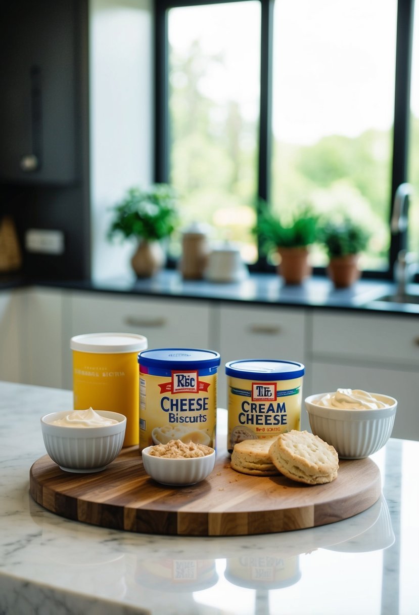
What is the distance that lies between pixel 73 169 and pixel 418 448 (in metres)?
2.44

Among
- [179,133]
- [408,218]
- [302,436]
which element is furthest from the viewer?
[179,133]

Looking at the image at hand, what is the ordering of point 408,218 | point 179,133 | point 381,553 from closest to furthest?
point 381,553
point 408,218
point 179,133

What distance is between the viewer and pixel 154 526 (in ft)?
2.81

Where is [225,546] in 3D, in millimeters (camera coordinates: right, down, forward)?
(18, 265, 831)

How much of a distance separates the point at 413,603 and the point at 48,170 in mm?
2906

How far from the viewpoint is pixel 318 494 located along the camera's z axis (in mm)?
913

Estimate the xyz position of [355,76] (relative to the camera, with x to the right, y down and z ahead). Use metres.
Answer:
(0.65, -1.03, 3.36)

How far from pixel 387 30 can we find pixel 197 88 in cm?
97

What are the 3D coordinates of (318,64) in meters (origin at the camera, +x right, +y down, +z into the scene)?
(0.50, -1.11, 3.43)

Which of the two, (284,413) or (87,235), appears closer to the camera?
(284,413)

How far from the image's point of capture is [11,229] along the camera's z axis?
3619mm

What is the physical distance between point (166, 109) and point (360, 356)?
1.82 metres

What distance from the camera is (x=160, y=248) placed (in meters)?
3.76

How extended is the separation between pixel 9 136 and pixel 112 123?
47cm

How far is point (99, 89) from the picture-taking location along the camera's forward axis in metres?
3.31

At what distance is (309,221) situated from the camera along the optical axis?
3.17m

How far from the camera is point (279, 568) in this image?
30.7 inches

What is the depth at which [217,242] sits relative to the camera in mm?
3762

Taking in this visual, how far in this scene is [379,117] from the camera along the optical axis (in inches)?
131

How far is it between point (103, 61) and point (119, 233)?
2.55ft

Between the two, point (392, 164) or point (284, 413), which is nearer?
point (284, 413)

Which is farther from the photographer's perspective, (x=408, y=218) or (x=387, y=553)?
(x=408, y=218)
